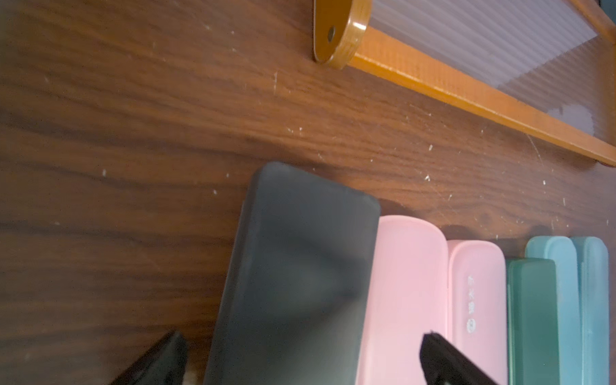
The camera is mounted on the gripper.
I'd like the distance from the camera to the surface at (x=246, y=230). 9.9 cm
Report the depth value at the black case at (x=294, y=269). 10.2 cm
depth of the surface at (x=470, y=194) 21.1 cm
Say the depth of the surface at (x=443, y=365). 7.5 cm
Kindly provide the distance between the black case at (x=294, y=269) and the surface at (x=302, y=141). 7.3 cm
